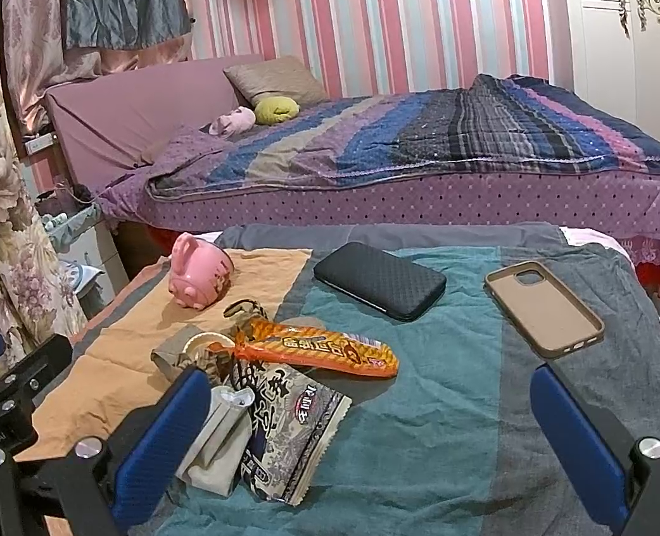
[request] How far is point <82, 9> from where the picture was taken, in m? No need to be exact.
[reply] 1.3 metres
[request] Need depth of point <81, 23> from the camera. Report lengths in m. No need to be exact.
[reply] 1.3 metres
[request] Quick one: depth of point <424, 409>, in m? No need to be exact.
[reply] 0.3 metres
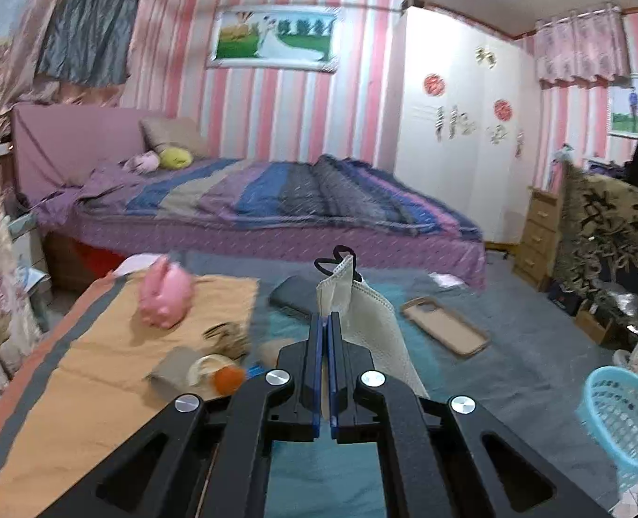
[request] How far is point <404, 97> from where the picture was taken, in m? No need to be exact.
[reply] 2.0 metres
[request] Need depth of point <483, 171> from the camera. Report lengths in m. No need to be exact.
[reply] 2.2 metres
[request] Quick one: depth of point <355, 190>, in m? No need to be exact.
[reply] 1.3 metres
